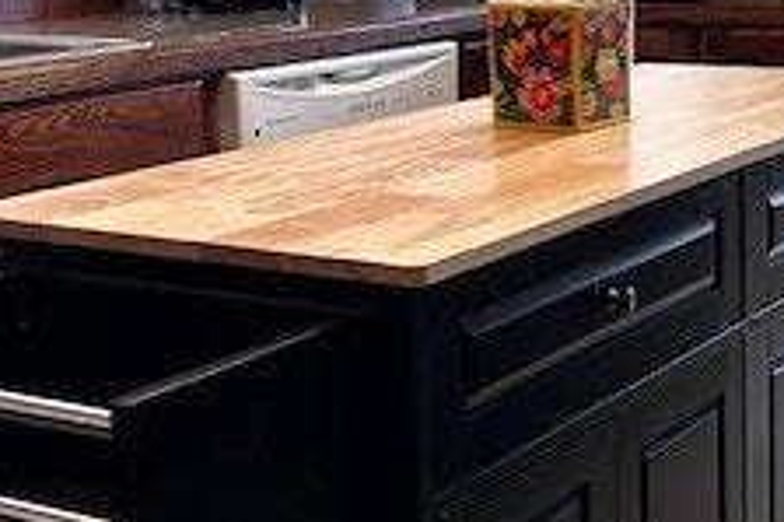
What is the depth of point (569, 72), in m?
1.681
